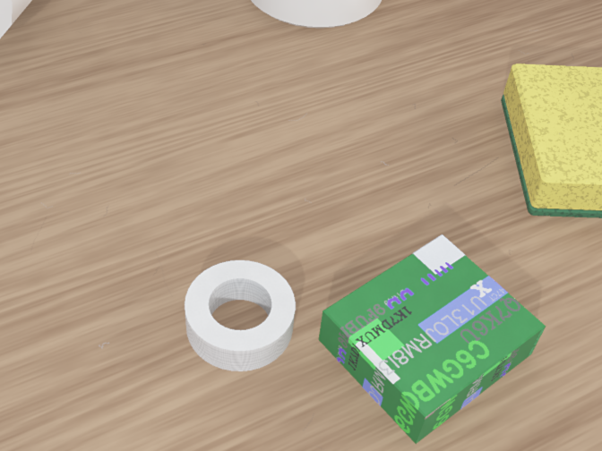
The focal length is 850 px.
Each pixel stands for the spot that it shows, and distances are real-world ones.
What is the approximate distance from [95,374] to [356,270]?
0.15 metres

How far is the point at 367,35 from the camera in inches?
23.99

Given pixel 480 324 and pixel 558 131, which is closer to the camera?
pixel 480 324

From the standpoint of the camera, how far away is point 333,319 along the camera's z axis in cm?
41.5

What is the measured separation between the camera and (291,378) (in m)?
0.42

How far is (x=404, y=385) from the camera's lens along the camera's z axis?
15.49 inches

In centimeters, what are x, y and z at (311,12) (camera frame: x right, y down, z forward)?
(0.7, -15.0, 59.6)

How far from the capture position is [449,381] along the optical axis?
39.6cm

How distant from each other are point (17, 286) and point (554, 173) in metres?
0.30

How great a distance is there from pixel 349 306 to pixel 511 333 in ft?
0.26

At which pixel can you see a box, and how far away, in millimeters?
(429, 336), 412 millimeters

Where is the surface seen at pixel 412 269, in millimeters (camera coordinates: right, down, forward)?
(57, 23, 438)

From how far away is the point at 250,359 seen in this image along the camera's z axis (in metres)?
0.42

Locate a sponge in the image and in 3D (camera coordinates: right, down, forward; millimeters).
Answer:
[576,143], at (162, -48, 503)

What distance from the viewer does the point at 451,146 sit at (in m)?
0.54

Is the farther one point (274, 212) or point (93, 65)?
point (93, 65)

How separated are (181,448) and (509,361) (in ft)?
0.54

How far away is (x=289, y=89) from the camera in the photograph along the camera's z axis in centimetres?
56.5

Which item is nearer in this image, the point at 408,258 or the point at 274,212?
the point at 408,258
